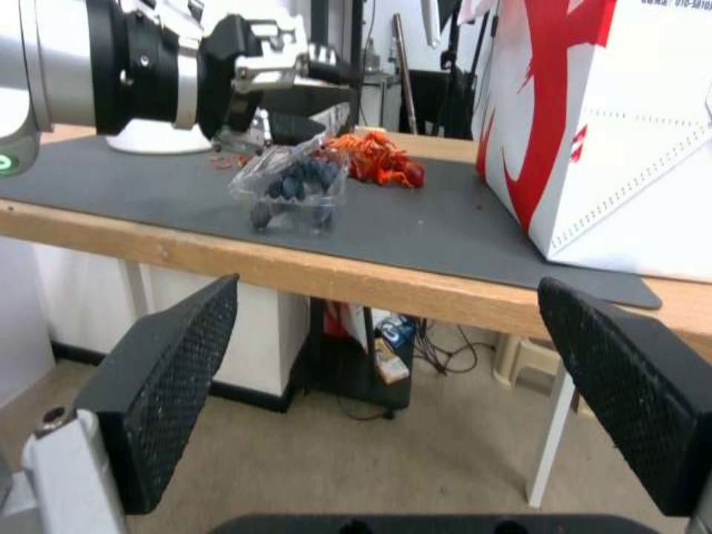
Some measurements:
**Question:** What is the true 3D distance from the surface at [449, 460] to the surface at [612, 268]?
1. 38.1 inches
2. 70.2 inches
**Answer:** 1. 38.1 inches

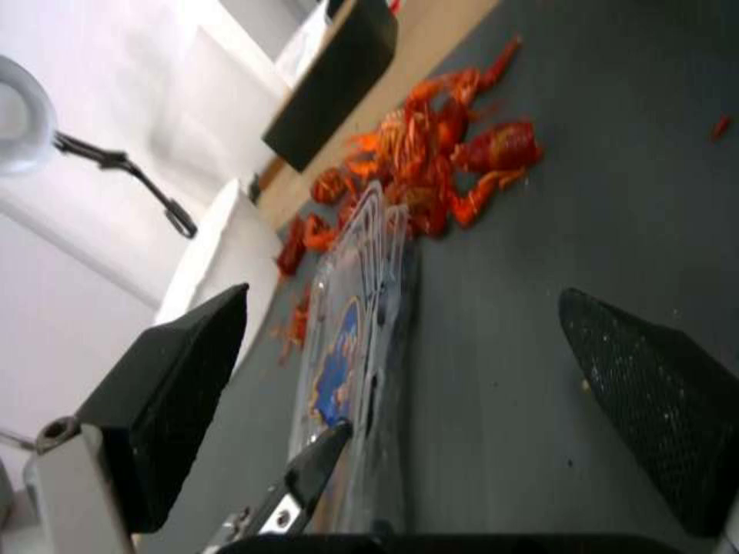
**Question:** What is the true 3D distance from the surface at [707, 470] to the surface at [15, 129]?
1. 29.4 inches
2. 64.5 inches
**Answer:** 1. 29.4 inches

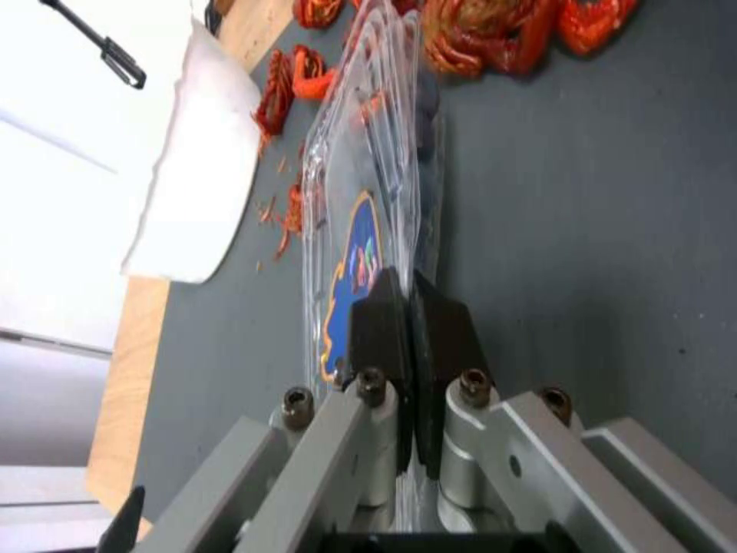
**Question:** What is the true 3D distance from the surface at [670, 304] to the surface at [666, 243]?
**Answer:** 0.6 inches.

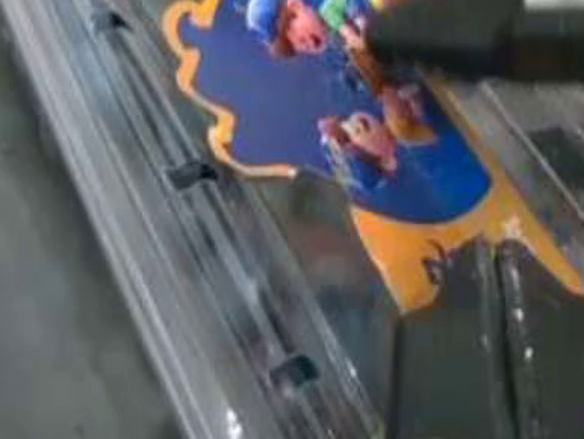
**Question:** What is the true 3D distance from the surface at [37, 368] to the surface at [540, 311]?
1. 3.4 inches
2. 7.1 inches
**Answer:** 1. 3.4 inches

